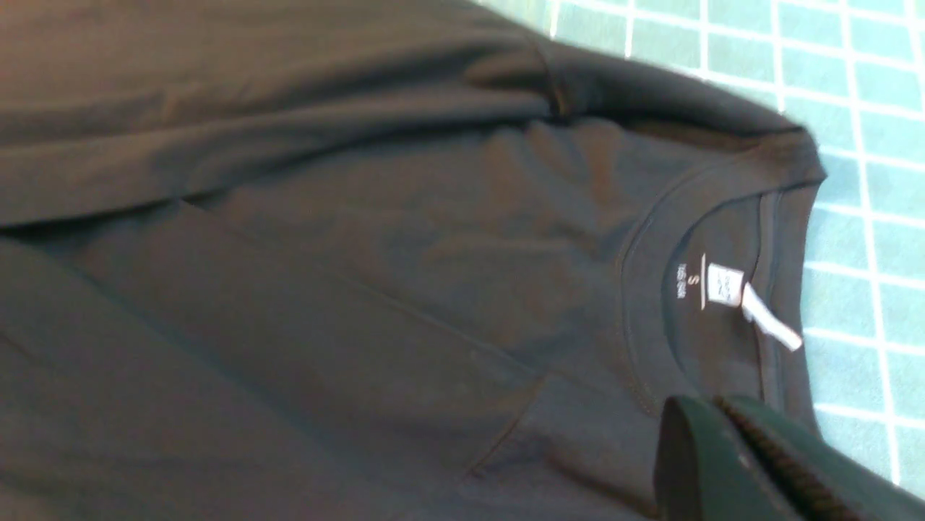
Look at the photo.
The distance between the lens and the small white neck label at (725, 284) is 35 cm.
The real width of the small white neck label at (725, 284) is roughly 2 cm.
